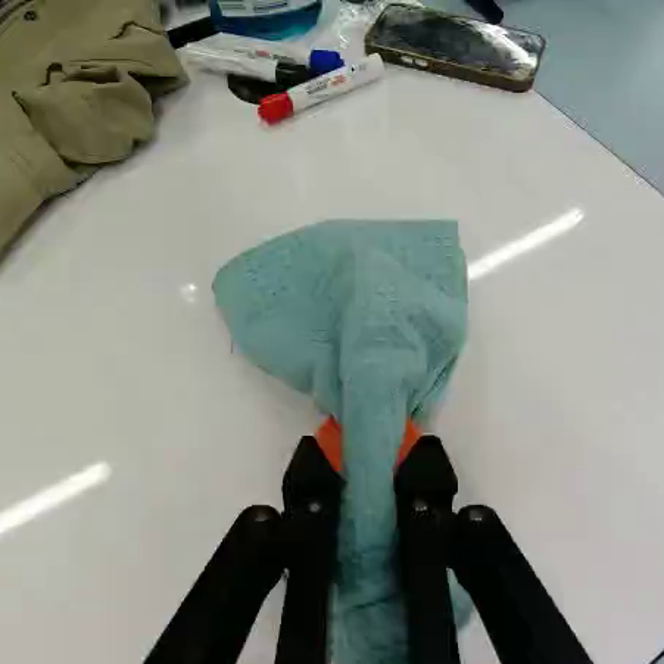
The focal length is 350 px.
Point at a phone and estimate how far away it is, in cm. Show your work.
Position in the image: (415, 37)
Edges: (371, 27), (539, 65)
Apparent size = √((539 - 371)² + (65 - 27)²) = 172 px
True size ≈ 16.2 cm
Distance from the camera = focal length · true size / apparent size = 350 · 16.2 / 172 = 33.0 cm
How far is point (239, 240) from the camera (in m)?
0.259
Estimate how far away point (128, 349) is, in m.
0.229
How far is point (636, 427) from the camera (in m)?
0.209
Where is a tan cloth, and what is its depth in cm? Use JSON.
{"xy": [30, 114], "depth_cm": 25.7}
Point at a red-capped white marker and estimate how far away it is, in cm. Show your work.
Position in the image: (278, 106)
Edges: (259, 115), (382, 62)
Apparent size = √((382 - 259)² + (115 - 62)²) = 134 px
True size ≈ 12.1 cm
Distance from the camera = focal length · true size / apparent size = 350 · 12.1 / 134 = 31.6 cm
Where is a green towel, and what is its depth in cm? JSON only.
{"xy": [346, 308], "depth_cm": 15.7}
